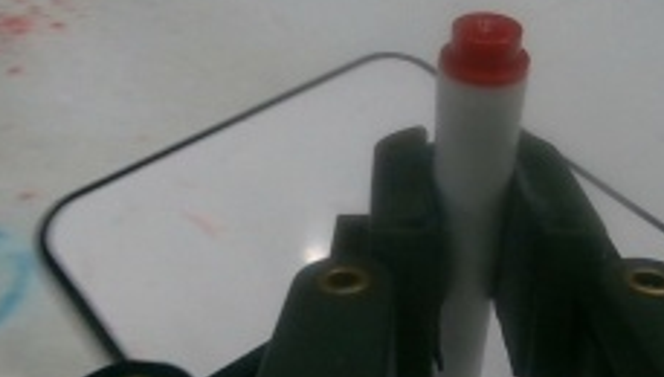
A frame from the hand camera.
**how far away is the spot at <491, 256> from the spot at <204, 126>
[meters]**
0.165 metres

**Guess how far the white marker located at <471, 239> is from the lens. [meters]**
0.090 metres

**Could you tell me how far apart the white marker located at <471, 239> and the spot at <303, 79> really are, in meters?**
0.179 metres

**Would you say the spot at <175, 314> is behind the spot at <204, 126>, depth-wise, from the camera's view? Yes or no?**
No

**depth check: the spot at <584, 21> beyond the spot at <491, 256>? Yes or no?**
Yes

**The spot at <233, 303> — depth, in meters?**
0.183 metres

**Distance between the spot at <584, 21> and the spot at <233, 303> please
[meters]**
0.225 metres

